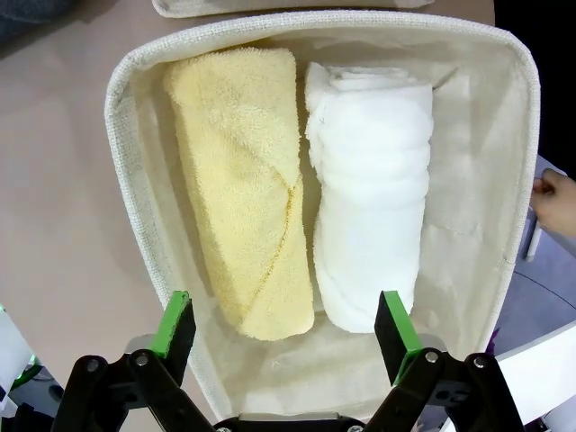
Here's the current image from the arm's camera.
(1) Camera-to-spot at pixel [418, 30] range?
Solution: 0.127 m.
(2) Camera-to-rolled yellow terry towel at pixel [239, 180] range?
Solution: 0.185 m.
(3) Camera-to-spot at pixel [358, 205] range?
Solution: 0.201 m.
